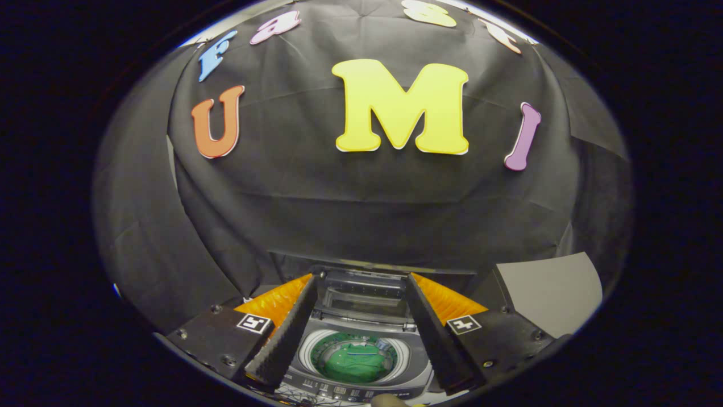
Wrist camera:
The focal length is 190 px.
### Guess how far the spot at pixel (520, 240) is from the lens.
0.610 metres or so.

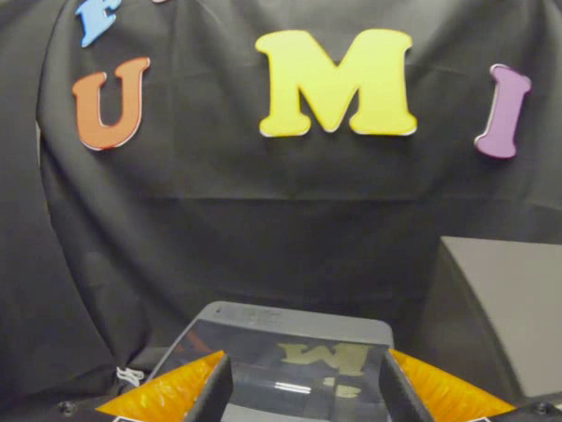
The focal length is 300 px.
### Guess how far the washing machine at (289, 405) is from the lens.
0.375 metres or so.

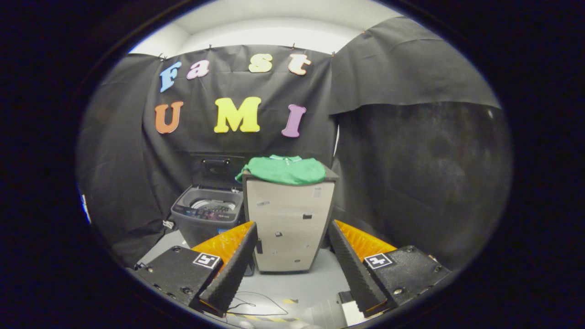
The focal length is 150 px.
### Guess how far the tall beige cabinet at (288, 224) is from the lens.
0.639 metres or so.

